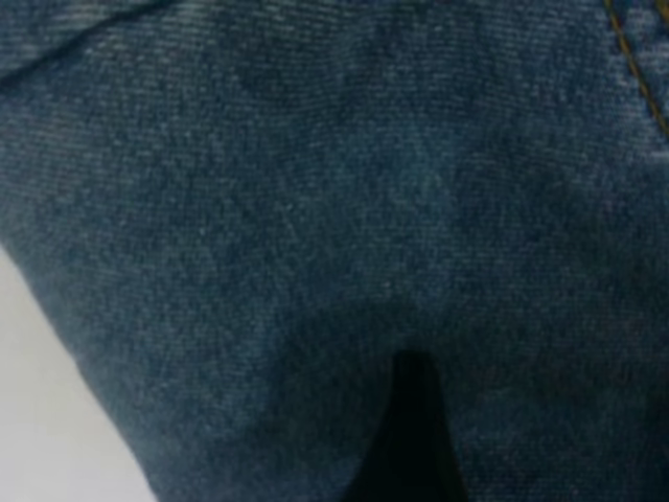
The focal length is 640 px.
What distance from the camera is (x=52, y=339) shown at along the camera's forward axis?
5.68 inches

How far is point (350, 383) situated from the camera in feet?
0.41

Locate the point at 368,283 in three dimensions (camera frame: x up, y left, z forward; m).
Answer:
(-0.005, -0.005, 0.124)

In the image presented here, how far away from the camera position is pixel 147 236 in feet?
0.39

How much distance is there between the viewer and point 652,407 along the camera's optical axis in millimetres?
128

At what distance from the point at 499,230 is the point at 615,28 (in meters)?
0.04

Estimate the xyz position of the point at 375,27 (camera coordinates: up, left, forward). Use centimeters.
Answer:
(4.2, -0.6, 11.7)

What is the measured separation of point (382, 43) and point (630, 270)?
6.4 cm

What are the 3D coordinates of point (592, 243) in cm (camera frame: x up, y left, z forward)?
(0.3, -4.8, 12.3)

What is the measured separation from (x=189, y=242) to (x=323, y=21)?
0.05m

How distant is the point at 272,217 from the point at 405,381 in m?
0.04

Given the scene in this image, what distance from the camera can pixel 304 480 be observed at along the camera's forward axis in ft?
0.41

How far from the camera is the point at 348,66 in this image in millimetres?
119

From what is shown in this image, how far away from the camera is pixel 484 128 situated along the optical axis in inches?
4.73

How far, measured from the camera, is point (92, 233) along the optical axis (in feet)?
0.39

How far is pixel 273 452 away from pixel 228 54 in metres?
0.08

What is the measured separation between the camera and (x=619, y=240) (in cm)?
12.2
